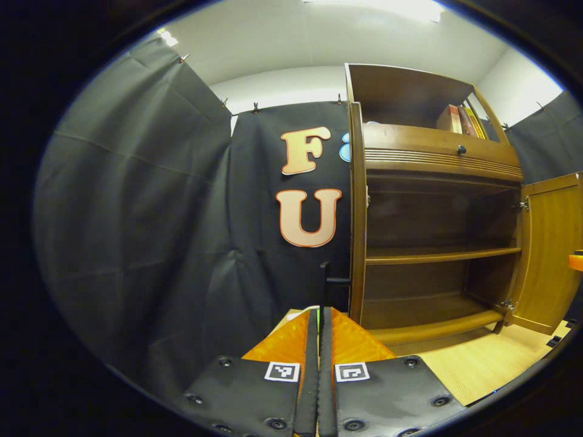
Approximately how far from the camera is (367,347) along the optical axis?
0.065 meters

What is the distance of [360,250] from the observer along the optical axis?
13.9 centimetres

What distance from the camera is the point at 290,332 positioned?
0.283 ft

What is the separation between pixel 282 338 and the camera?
8.1 cm

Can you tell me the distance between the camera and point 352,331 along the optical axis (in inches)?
3.24

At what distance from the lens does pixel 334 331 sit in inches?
3.27
